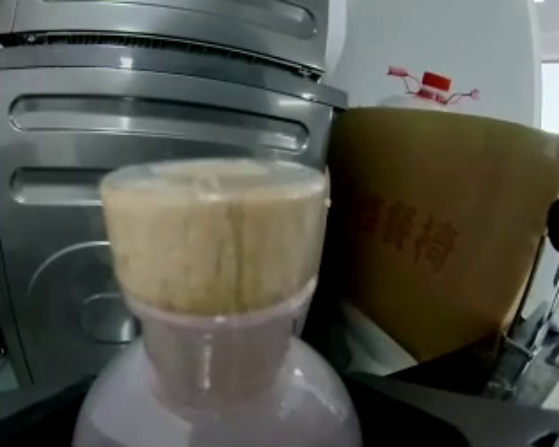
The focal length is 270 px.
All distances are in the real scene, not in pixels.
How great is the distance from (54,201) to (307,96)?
38.2 centimetres

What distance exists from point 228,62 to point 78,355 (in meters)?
0.489

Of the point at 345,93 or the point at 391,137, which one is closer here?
the point at 345,93

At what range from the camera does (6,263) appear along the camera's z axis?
0.239m

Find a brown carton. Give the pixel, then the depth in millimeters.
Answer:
[444,231], 459 millimeters

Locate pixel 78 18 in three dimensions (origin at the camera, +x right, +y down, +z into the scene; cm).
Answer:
(-22.4, -26.0, 22.4)

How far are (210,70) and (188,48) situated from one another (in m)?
0.042

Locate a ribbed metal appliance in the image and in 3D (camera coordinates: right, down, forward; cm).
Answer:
(160, 55), at (-13.7, -21.3, 28.3)

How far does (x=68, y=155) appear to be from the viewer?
10.14 inches

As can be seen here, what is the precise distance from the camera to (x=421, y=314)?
486 mm

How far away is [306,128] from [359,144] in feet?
0.897

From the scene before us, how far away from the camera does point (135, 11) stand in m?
0.255

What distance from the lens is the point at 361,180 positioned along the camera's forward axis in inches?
24.62

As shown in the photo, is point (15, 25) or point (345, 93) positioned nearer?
point (15, 25)

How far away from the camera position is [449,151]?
448 millimetres

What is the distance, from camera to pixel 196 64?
0.306m

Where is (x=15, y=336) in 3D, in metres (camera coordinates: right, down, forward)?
(-0.390, 0.170, 0.258)

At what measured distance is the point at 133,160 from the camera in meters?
0.299

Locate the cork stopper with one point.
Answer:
[213, 231]

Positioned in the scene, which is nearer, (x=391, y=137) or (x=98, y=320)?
(x=98, y=320)
